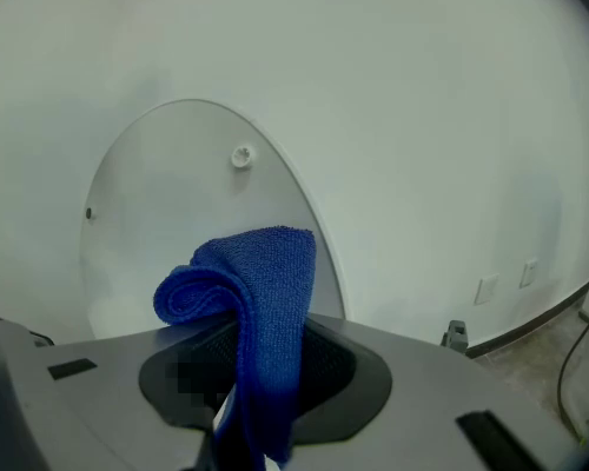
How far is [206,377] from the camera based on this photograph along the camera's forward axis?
2.45 inches

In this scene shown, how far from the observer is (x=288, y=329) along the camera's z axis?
85 mm

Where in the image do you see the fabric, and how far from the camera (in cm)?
(257,317), 8.3 cm

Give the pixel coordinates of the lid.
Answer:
(169,224)

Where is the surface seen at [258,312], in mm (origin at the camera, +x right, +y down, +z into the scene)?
(-17, 39, 83)

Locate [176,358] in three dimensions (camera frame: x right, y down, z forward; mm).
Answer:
(-40, 44, 47)

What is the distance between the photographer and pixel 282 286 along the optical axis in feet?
0.301

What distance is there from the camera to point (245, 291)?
3.36 inches

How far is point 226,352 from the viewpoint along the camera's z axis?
3.01 inches

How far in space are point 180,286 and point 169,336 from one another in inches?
1.46

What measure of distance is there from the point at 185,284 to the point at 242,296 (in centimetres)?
3.7

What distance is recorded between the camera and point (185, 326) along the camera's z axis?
70 mm

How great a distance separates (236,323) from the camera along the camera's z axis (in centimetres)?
8.1

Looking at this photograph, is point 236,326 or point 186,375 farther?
point 236,326

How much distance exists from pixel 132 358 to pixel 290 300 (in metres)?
0.073

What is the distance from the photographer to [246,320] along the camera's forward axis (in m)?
0.082

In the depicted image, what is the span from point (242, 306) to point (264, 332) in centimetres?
1.7
